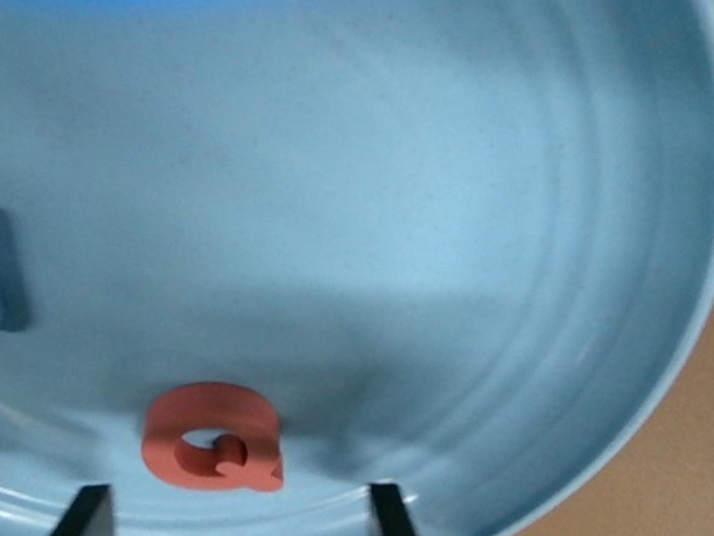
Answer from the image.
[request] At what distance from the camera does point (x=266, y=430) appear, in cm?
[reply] ~15.3 centimetres.
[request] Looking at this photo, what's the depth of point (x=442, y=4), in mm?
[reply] ~107 millimetres.
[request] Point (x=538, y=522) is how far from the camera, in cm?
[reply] ~20.1 centimetres.
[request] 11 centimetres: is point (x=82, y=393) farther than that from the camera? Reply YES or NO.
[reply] YES.
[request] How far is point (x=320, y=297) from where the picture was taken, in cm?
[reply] ~14.0 centimetres.
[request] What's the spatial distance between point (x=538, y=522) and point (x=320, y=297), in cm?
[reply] ~10.9 centimetres.
